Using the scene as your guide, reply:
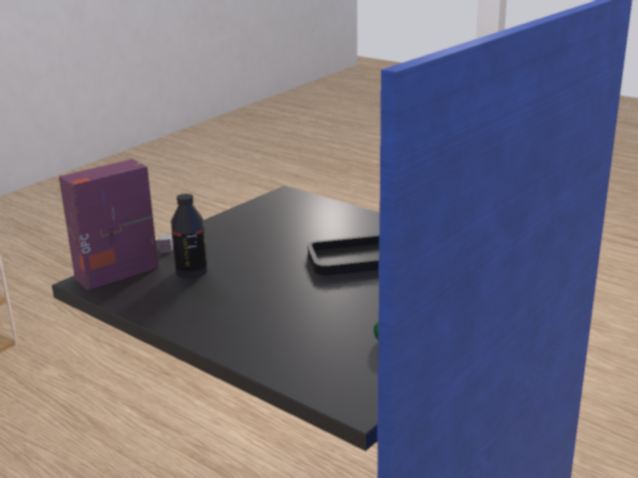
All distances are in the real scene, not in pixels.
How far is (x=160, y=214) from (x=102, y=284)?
2422 millimetres

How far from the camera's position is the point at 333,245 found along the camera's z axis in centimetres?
165.4

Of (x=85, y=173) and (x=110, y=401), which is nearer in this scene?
(x=85, y=173)

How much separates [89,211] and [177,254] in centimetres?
17.6

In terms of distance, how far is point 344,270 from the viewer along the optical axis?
155.8 centimetres

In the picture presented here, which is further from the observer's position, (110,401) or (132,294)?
(110,401)

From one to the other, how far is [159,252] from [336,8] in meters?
4.953

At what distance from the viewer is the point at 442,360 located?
44.97 inches

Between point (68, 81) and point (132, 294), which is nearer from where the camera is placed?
point (132, 294)

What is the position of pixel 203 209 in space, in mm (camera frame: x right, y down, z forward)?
(-542, -138, 3971)

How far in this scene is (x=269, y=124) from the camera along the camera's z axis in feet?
17.110

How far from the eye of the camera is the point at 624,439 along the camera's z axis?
2.352 metres

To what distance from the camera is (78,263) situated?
1.524 m

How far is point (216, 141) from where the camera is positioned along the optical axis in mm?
4924

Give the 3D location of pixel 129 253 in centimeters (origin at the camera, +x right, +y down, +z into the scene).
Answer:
(-34.9, 2.7, 155.1)

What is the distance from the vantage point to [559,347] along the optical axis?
4.900 ft

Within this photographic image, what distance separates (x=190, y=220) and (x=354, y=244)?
0.336 m
